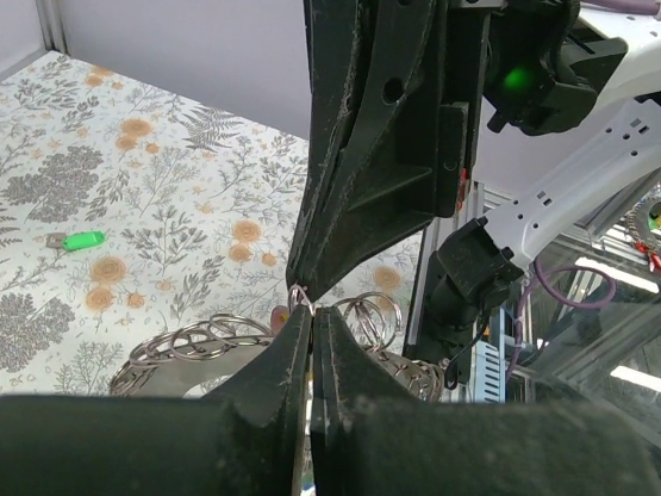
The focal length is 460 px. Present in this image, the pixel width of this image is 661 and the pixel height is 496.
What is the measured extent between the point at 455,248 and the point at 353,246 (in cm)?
37.7

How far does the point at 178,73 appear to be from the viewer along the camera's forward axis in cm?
83.0

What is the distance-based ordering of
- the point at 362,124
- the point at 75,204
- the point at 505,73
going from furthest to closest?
1. the point at 75,204
2. the point at 505,73
3. the point at 362,124

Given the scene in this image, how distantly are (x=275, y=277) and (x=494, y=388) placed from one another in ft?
1.003

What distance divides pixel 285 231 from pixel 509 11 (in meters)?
0.452

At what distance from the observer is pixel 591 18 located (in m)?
0.307

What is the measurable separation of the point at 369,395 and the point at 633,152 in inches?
18.76

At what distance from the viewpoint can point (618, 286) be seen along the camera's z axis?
0.755 m

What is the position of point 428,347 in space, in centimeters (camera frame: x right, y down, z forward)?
(12.0, 12.3, 57.1)

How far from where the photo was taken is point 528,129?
0.959 ft

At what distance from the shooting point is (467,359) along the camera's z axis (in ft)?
1.902

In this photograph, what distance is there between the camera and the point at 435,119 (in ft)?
0.611

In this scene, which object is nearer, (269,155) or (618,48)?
(618,48)

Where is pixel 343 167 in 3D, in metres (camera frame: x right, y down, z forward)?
(0.005, -0.029, 0.167)

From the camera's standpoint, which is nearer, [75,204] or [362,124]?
[362,124]

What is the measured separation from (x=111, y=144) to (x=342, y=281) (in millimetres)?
401

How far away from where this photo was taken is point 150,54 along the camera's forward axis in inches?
32.12

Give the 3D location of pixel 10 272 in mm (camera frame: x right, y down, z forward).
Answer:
(-363, 28, 512)

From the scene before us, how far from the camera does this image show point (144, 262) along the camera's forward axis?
1.850 ft

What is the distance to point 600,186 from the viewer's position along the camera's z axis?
1.507ft

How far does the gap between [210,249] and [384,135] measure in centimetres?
46.9

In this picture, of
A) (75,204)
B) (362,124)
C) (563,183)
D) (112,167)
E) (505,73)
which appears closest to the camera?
(362,124)
